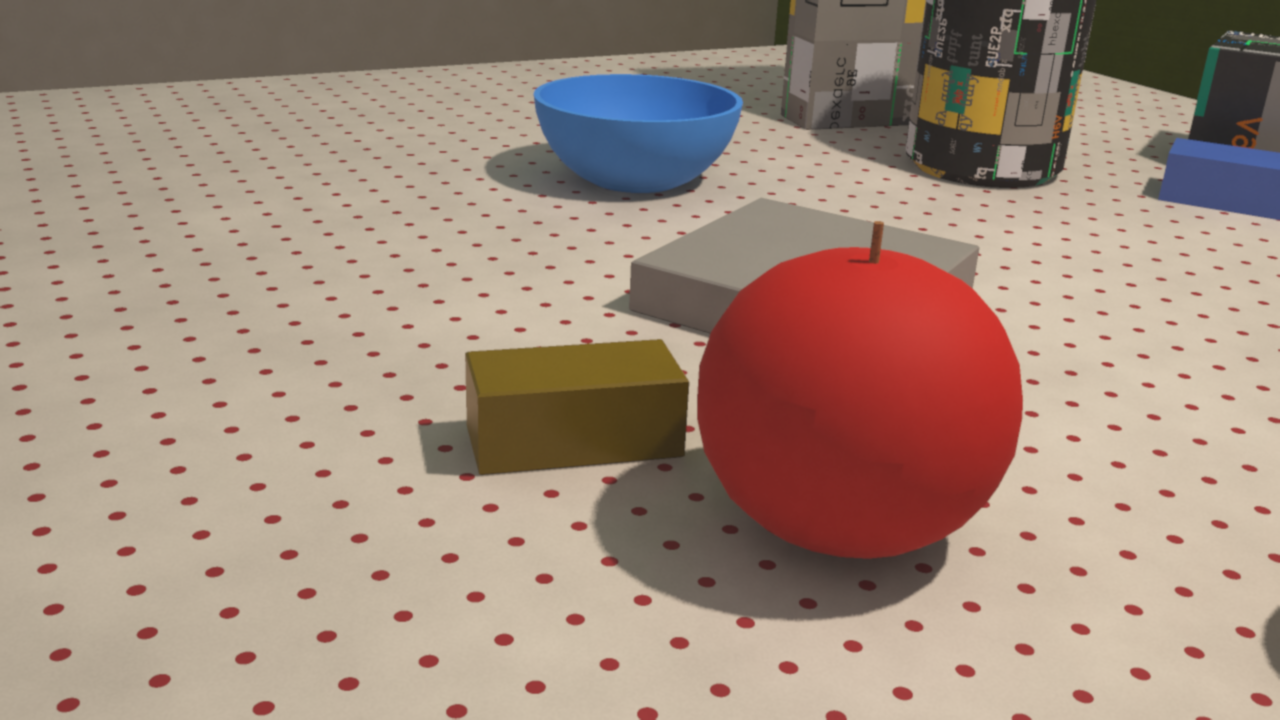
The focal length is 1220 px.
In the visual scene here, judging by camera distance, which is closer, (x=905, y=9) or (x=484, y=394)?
(x=484, y=394)

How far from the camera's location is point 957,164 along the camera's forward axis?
0.632 meters

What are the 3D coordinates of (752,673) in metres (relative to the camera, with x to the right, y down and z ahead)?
(0.025, 0.071, 0.274)

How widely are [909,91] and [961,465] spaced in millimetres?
506

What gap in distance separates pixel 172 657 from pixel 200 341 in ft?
0.576

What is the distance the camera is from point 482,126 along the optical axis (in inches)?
27.88

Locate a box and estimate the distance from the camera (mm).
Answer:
[575,405], 346 mm

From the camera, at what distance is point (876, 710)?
26.5 cm

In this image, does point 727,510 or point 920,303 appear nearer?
point 920,303

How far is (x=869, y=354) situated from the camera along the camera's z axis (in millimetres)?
277

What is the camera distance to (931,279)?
296mm

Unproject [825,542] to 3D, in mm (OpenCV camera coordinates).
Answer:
(45, 44, 296)

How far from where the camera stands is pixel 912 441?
0.276 m

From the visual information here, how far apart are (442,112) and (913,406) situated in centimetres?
51.9

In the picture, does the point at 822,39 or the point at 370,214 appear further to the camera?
the point at 822,39

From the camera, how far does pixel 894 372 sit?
276 millimetres

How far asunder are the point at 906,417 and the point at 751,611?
0.062 meters

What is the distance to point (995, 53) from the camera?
1.981 ft
